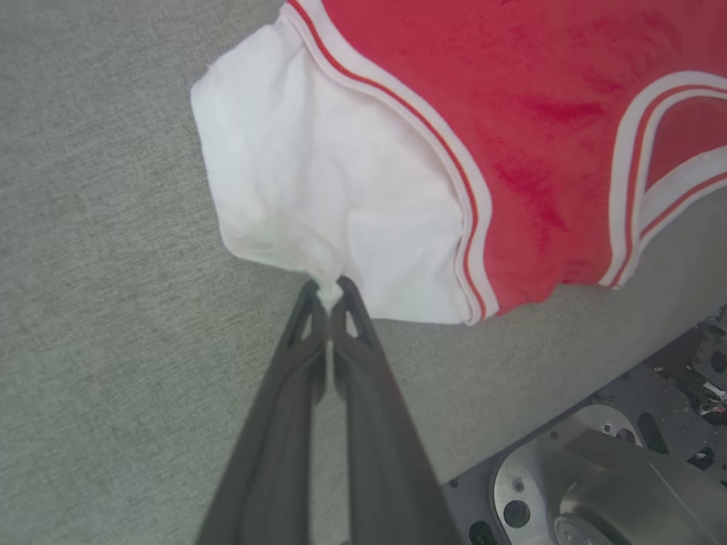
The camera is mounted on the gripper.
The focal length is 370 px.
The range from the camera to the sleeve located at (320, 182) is 0.14 m.
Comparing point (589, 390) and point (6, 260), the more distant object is point (589, 390).
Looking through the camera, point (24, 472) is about 0.13 m away.
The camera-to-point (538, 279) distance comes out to 0.17 m.
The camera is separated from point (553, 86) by 0.17 m.
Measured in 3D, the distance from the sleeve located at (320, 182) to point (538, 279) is 0.10 m.
